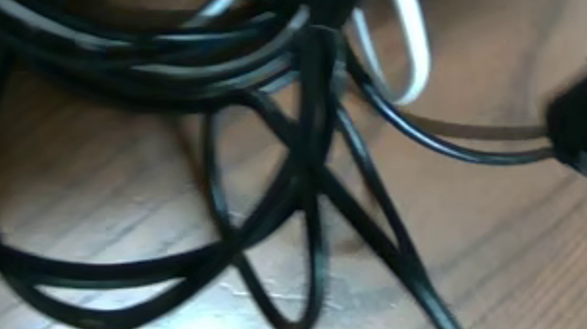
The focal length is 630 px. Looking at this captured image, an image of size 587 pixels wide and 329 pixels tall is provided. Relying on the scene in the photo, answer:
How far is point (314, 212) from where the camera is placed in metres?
0.20

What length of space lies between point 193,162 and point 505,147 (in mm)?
116

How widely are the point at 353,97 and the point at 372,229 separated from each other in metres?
0.04

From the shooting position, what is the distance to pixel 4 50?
0.16 metres

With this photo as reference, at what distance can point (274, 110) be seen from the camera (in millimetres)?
192

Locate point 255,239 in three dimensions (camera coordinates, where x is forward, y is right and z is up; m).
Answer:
(0.191, -0.012, -0.023)

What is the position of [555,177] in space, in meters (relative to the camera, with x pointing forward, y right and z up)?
(0.239, 0.100, -0.005)

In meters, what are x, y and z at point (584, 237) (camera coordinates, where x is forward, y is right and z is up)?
(0.246, 0.115, -0.029)

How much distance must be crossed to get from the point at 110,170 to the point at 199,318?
0.169 ft

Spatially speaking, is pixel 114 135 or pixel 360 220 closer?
pixel 114 135

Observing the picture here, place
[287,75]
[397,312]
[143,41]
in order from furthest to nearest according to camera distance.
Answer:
[397,312] → [287,75] → [143,41]

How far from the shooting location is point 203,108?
182 millimetres

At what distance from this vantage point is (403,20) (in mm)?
203

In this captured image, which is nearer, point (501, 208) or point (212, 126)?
point (212, 126)

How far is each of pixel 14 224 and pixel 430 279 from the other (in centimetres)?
13.5

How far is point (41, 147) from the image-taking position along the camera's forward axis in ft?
0.55

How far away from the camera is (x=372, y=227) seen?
0.687 ft

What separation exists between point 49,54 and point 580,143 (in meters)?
0.13

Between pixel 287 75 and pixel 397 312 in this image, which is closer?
pixel 287 75

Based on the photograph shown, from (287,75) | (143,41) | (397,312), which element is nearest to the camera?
(143,41)

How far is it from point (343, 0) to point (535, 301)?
13.6 centimetres

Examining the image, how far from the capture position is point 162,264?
0.596 feet

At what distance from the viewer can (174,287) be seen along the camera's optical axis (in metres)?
0.18
